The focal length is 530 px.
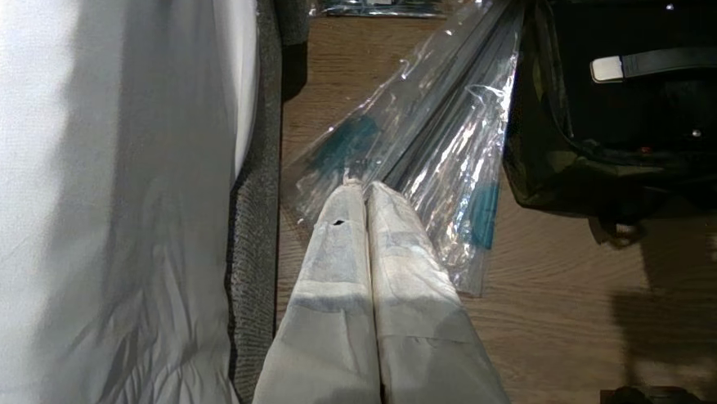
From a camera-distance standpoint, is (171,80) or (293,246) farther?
(293,246)

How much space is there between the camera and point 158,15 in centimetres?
24.7

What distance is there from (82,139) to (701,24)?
680 millimetres

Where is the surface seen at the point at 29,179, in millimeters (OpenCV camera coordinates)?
(-110, -8, 168)

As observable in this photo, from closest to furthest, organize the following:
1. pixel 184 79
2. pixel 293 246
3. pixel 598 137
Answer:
pixel 184 79 < pixel 598 137 < pixel 293 246

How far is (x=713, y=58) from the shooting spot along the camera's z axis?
2.007 ft

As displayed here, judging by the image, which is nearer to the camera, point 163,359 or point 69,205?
point 69,205

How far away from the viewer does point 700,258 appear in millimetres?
718

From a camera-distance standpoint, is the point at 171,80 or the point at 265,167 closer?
the point at 171,80

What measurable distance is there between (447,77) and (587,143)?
0.664 feet

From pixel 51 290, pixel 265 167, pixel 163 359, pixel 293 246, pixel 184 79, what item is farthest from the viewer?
pixel 293 246

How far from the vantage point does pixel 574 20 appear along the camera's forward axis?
62.6 cm

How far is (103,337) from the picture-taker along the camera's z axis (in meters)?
0.187

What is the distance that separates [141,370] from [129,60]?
13.1 cm

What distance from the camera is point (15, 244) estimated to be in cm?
16.0

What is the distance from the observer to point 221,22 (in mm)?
315

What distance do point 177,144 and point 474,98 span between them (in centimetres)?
52.5

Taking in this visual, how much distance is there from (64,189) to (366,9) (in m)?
0.696

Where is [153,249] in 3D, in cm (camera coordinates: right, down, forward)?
(-9.3, 2.1, 23.2)

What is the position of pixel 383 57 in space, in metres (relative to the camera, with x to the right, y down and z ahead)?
(0.035, -0.209, 0.786)

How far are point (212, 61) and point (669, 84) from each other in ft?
1.724

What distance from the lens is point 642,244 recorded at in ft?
2.362

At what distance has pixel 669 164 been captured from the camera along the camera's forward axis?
588 mm
